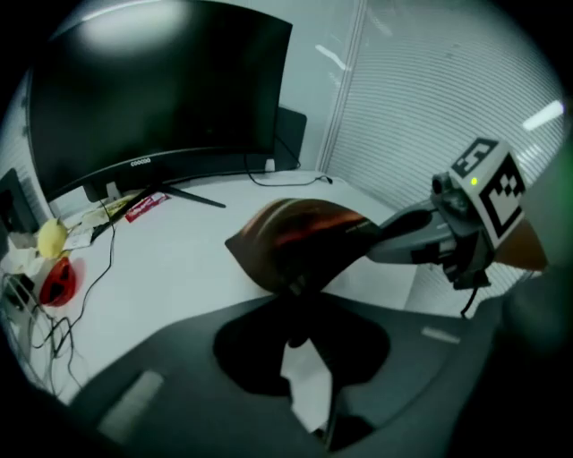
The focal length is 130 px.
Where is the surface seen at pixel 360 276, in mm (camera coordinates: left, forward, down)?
(-116, 203, 82)

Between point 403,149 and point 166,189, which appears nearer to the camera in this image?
point 166,189

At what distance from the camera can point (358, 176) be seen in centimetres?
59.1

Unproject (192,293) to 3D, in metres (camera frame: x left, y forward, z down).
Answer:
(0.118, 0.134, 0.080)

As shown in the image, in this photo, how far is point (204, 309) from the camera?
0.410ft

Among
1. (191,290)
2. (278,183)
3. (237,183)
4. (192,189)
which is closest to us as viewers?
(191,290)

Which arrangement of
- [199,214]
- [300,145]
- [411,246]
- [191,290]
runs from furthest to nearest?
[300,145]
[199,214]
[191,290]
[411,246]

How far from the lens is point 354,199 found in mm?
466

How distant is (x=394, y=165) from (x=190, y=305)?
730mm

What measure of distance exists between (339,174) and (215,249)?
2.241ft

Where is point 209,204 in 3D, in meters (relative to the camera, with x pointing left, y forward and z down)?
(0.182, 0.277, -0.053)

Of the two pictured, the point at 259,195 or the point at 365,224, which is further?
the point at 259,195

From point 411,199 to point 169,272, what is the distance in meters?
0.740

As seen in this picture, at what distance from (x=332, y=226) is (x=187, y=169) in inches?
17.45

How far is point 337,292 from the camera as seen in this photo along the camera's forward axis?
0.175 m

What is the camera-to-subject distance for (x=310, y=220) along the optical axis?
148mm

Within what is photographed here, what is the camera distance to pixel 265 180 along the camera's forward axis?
0.449m

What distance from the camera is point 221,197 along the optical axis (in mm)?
313

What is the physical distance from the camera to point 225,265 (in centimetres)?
17.6

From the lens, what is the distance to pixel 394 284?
200mm

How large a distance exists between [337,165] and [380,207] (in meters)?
0.336

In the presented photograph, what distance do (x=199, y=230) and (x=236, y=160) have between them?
1.016 feet

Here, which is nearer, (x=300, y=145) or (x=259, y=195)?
(x=259, y=195)
